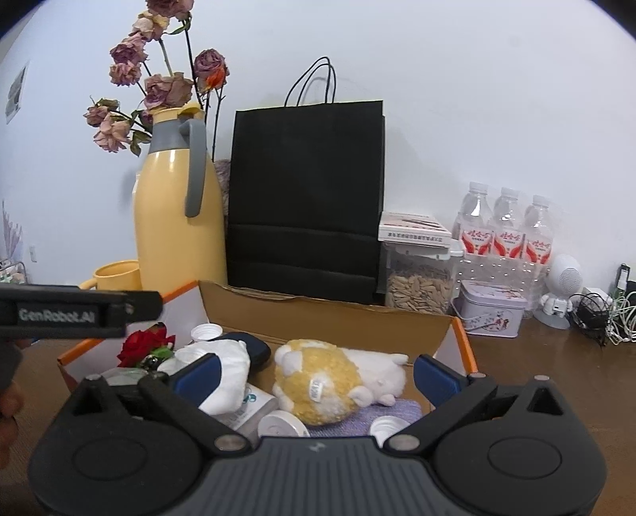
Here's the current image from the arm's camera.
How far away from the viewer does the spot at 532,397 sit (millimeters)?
about 66 mm
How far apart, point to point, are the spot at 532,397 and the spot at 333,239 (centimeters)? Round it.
about 39 cm
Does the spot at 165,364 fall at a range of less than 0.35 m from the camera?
yes
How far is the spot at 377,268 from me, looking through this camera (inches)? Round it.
about 17 in
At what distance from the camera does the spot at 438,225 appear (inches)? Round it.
about 16 in
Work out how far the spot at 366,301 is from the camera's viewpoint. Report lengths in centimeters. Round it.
about 45 cm
